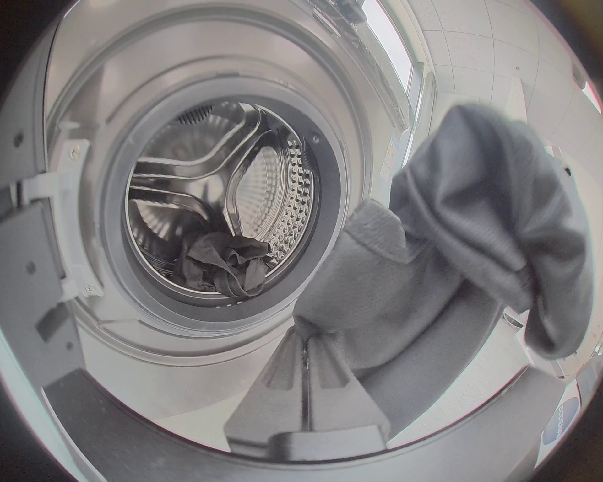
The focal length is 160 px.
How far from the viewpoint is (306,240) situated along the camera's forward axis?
13.24 inches

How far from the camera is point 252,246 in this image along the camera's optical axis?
330 millimetres

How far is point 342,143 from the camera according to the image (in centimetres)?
20.3

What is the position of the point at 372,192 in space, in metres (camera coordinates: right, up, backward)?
(0.146, 0.099, -0.312)

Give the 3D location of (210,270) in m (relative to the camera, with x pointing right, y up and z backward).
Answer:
(-0.159, -0.052, -0.261)

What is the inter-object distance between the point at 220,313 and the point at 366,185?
1.130 ft

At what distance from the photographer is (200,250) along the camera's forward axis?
27.0 centimetres

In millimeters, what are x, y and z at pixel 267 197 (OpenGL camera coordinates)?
(-103, 131, -486)

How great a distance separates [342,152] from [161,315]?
0.30m

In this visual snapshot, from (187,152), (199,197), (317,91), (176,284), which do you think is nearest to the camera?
(317,91)

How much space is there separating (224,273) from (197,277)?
5.2cm

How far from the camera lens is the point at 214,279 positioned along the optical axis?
0.26m

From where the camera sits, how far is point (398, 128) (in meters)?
0.28

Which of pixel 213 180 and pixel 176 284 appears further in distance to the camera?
pixel 213 180

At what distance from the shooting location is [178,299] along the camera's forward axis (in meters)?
0.19

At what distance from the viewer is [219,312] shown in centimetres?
23.0

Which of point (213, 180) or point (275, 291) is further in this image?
point (213, 180)

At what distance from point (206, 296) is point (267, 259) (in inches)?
5.97

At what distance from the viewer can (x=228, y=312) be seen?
0.24 metres

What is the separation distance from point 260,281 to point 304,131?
0.24 m

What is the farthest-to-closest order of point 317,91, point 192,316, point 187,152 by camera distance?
1. point 187,152
2. point 192,316
3. point 317,91

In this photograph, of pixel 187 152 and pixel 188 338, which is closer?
pixel 188 338

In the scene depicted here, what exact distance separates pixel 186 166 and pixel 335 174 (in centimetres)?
32.6
